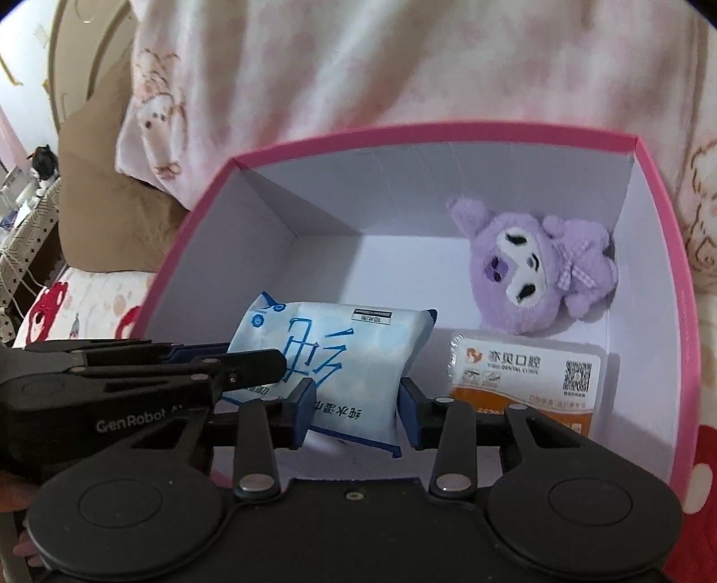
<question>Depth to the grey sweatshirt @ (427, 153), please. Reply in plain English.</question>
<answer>I can't see the grey sweatshirt here.</answer>
<question>At which pixel can you see any box, and how far away, in inches?</question>
<answer>(403, 132), 6.8 in</answer>
<question>Check whether the distance from the camera to point (94, 256) is below 44 in. Yes or no?</question>
<answer>Yes</answer>
<question>Give the pixel coordinates of a purple plush toy.</question>
<answer>(533, 273)</answer>
